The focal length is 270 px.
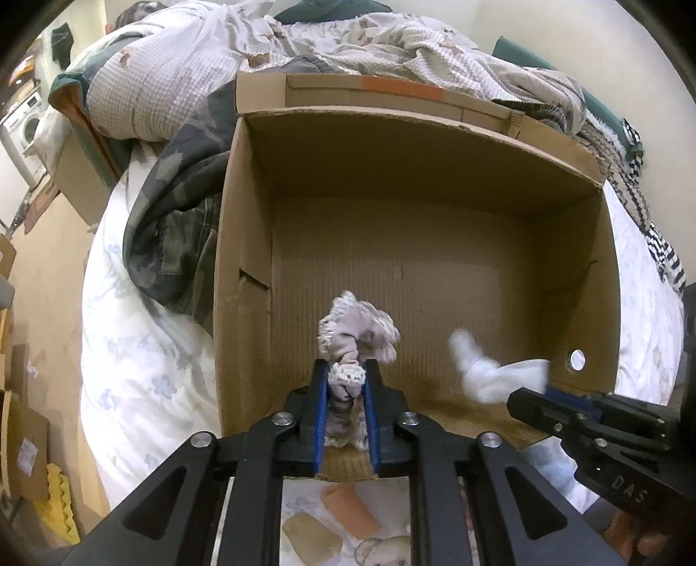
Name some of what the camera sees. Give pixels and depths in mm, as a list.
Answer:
- bed (144,370): 179 mm
- scrunchie (357,343): 130 mm
- open cardboard box (435,183): 188 mm

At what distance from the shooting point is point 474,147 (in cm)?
13.4

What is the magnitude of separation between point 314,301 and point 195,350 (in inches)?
4.34

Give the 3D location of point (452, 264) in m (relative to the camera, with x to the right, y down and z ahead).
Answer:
(0.094, -0.027, 0.220)

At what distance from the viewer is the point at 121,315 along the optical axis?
196 mm

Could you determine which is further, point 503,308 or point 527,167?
point 503,308

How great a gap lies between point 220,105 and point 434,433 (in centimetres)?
33.4

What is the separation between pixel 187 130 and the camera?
0.633 ft

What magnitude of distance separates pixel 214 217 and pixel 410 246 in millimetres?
166

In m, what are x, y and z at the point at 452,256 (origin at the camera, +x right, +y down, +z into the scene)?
(0.095, -0.035, 0.221)

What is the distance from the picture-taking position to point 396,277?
214mm

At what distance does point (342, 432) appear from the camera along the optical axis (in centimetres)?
12.3

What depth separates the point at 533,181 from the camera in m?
0.158

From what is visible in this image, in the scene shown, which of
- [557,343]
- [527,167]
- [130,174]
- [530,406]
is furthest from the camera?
[130,174]

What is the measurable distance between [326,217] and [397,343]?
4.63 inches

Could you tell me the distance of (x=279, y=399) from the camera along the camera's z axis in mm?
191

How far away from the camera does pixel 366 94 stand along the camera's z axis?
23.8 centimetres
